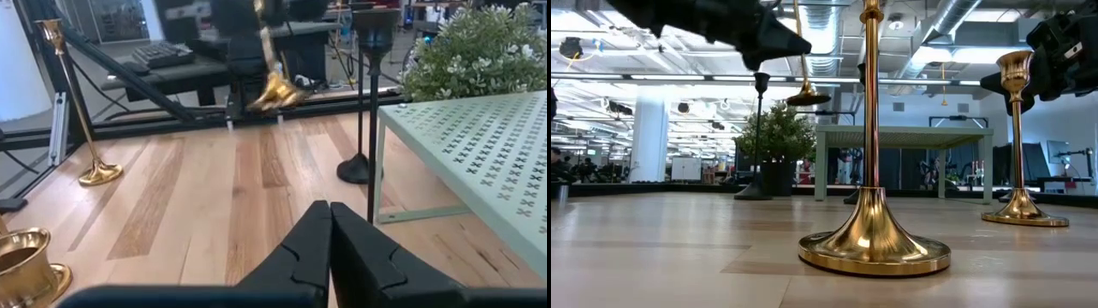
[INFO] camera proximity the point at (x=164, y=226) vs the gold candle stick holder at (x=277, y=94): the gold candle stick holder at (x=277, y=94)
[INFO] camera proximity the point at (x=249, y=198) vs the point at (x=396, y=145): the point at (x=249, y=198)
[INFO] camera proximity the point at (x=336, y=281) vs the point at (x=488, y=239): the point at (x=336, y=281)
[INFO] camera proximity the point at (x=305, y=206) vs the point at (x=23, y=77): the point at (x=305, y=206)
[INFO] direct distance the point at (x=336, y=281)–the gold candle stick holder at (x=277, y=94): 26.4 cm
